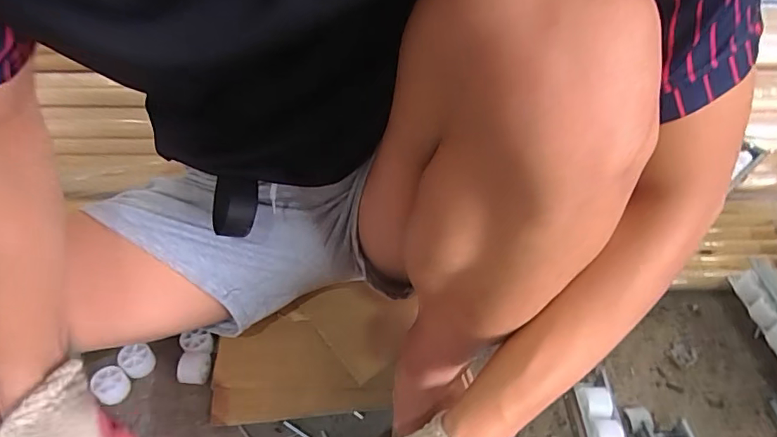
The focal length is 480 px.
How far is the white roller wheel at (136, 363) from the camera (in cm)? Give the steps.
Edges: (116, 360), (156, 360)
Real size ≈ 4.7 cm
Apparent size = 156 - 116 = 40 px
Depth = focal length * real size / apparent size = 480 * 4.7 / 40 = 56.4 cm
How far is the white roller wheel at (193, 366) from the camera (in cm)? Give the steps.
Edges: (176, 368), (211, 368)
Real size ≈ 4.0 cm
Apparent size = 211 - 176 = 35 px
Depth = focal length * real size / apparent size = 480 * 4.0 / 35 = 54.9 cm
